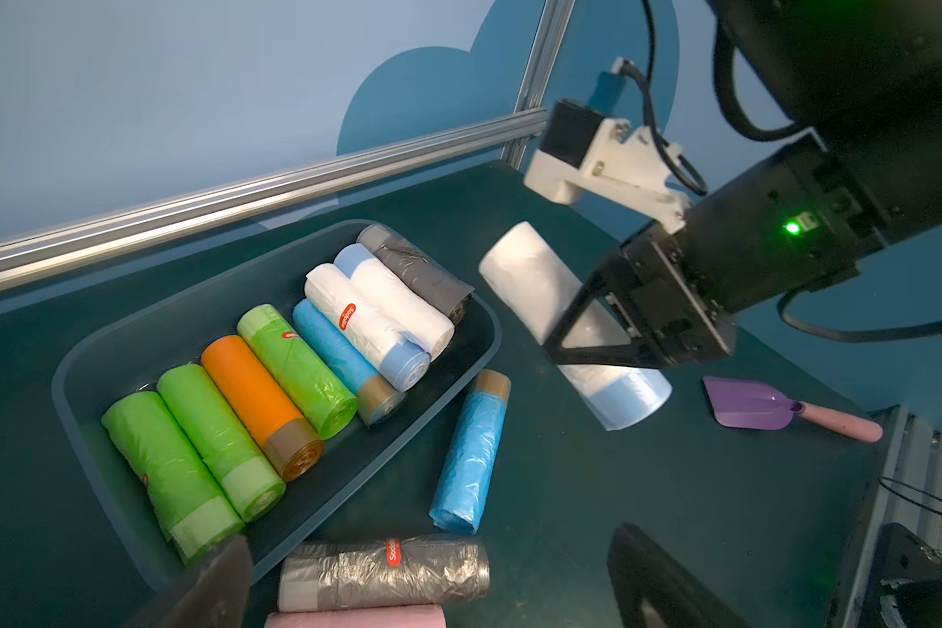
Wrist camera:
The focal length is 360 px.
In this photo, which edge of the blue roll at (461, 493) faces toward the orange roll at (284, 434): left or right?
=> left
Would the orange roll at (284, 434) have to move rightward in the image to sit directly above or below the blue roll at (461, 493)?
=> yes
